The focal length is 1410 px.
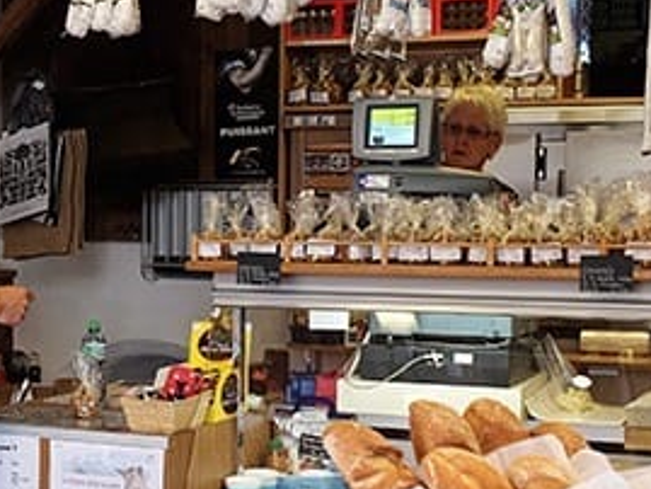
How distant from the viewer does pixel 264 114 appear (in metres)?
6.77

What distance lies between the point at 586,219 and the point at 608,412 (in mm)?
604

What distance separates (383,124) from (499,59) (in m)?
0.32

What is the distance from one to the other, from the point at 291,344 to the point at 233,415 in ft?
7.93

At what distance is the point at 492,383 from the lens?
348 centimetres

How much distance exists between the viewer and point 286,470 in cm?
338

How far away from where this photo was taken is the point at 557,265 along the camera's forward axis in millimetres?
2959

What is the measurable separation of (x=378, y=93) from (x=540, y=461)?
4757 millimetres

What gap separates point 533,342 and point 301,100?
304 cm

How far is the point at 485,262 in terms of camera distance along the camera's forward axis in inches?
118

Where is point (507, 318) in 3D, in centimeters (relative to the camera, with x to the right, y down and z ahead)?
(43, 18, 344)

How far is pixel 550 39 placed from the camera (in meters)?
3.43

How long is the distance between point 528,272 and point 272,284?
56 cm

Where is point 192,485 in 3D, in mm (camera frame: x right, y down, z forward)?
(-295, 535, 3097)

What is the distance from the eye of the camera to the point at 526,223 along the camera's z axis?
3.07 m

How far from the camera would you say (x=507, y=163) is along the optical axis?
6209mm

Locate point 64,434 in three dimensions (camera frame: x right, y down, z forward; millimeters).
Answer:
(-580, 421, 3080)

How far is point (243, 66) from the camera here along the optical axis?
6750 mm
